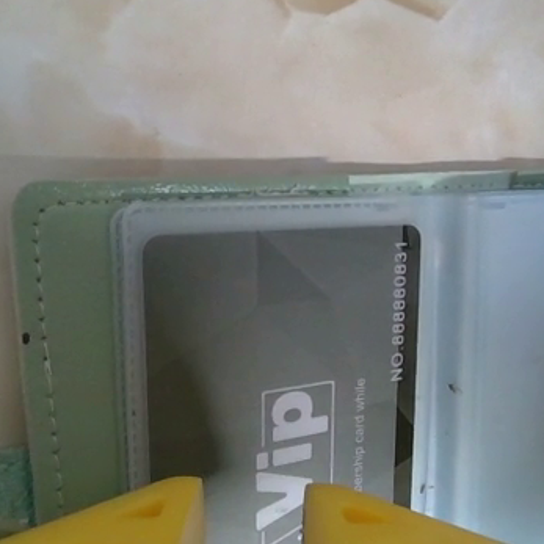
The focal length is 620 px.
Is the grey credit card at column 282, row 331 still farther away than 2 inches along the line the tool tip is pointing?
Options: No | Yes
No
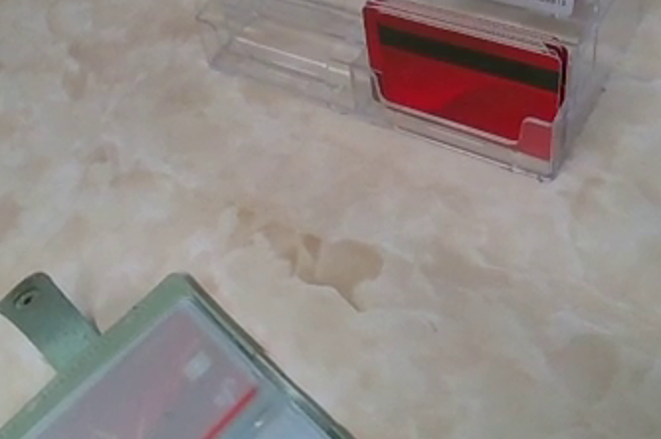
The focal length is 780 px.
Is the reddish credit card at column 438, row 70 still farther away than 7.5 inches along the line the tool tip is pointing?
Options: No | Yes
Yes
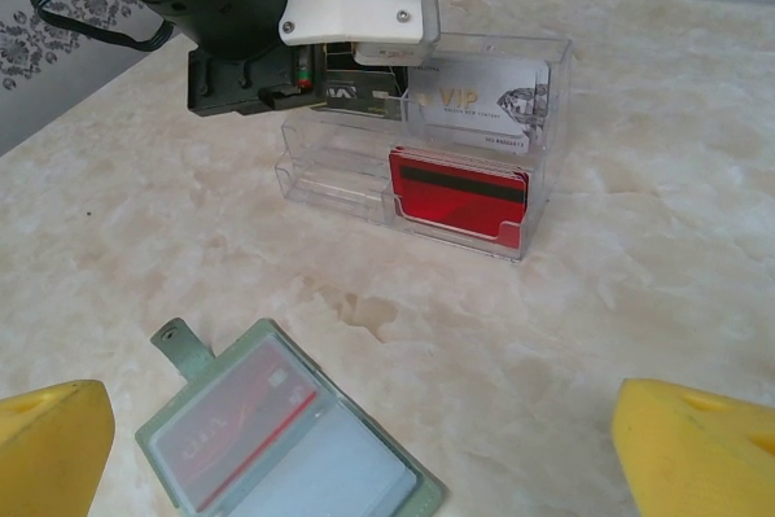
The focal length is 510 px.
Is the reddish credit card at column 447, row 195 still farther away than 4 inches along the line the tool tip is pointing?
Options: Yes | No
Yes
